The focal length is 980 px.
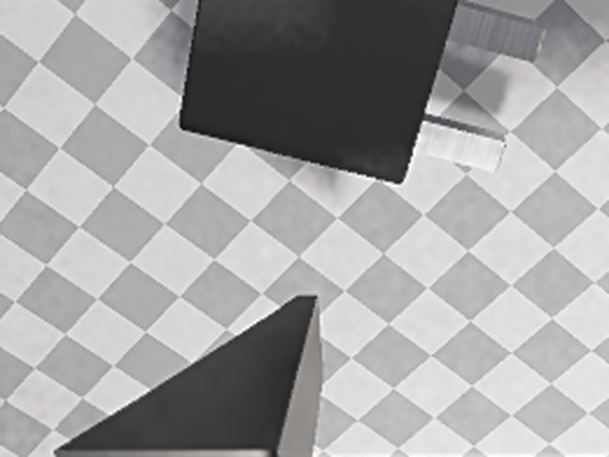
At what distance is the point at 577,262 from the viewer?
0.651 ft

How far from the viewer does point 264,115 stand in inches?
6.61

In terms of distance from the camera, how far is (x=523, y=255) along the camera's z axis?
0.654ft

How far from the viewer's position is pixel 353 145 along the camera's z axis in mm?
168

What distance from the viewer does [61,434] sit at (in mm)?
237

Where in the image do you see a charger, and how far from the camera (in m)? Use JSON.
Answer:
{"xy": [334, 47], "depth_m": 0.160}

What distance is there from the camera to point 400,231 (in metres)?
0.200
